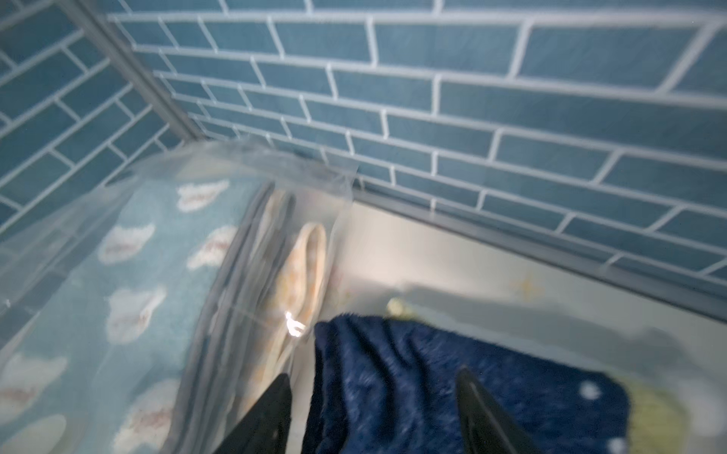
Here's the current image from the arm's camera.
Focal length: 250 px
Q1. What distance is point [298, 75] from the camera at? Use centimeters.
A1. 31.8 centimeters

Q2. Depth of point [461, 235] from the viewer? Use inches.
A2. 13.8 inches

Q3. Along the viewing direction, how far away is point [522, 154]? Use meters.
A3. 0.245 meters

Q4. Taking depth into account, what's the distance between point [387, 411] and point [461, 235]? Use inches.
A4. 9.0 inches

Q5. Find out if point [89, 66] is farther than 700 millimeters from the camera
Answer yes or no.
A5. no

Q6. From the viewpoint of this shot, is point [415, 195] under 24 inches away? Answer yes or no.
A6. yes

